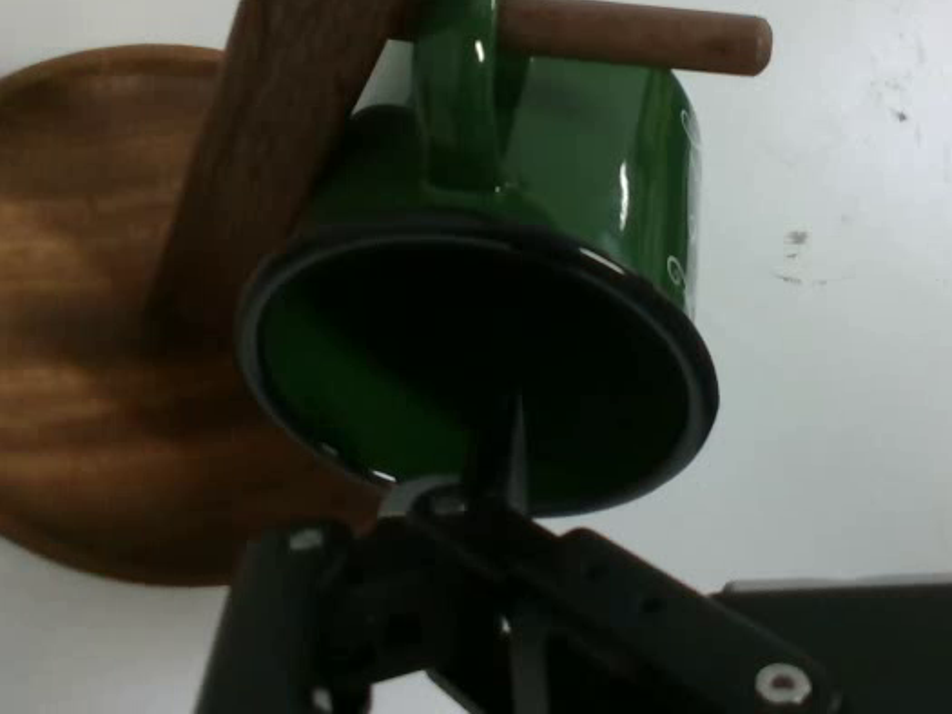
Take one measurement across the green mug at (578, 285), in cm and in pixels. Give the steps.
Actual size ≈ 8.2 cm
Endpoints: (338, 148), (710, 360)
Size in pixels = √((710 − 338)² + (360 − 148)²) = 428 px
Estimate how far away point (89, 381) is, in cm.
26.2
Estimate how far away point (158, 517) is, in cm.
25.7
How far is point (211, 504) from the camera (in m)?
0.26
